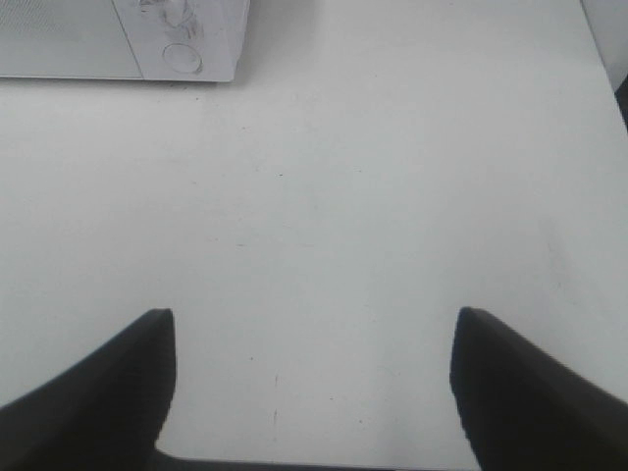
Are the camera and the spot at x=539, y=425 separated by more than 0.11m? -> Nope.
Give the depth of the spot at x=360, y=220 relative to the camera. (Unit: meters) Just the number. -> 0.438
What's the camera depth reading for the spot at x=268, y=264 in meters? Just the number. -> 0.417
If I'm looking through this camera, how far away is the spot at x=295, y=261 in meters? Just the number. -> 0.418
